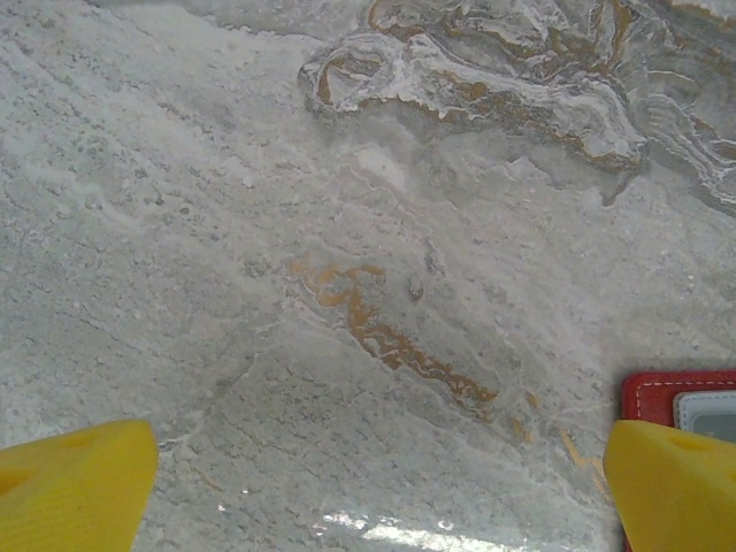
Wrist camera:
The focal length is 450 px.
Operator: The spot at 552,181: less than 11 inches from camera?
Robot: yes
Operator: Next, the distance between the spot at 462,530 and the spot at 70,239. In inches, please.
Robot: 6 inches
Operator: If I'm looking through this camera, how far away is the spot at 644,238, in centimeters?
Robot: Roughly 13 centimeters from the viewpoint.
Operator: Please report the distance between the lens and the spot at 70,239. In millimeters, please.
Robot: The spot at 70,239 sits about 136 millimeters away.
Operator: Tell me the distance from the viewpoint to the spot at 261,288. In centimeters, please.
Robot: The depth is 13 centimeters.
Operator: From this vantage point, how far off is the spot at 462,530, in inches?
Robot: I'd estimate 5 inches.
